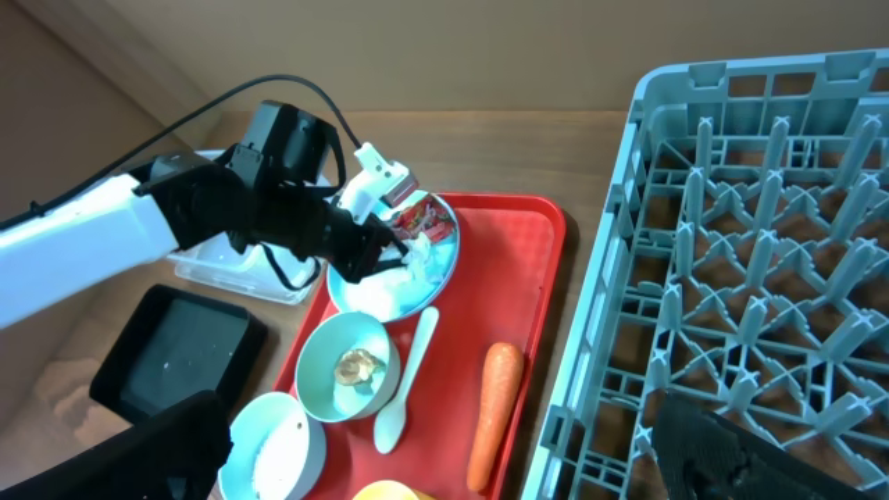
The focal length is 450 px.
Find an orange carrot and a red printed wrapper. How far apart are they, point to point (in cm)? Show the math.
Orange carrot: at (504, 361), depth ≈ 40.9 cm
Red printed wrapper: at (424, 217), depth ≈ 50.1 cm
Gap in the image plane ≈ 15.7 cm
Depth gap = 50.1 - 40.9 = 9.2 cm
Distance = sqrt(gap in the image plane^2 + depth gap^2) = sqrt(15.7^2 + 9.2^2) = 18.2 cm
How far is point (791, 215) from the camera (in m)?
0.388
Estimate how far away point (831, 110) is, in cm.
38.2
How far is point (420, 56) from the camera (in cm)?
59.0
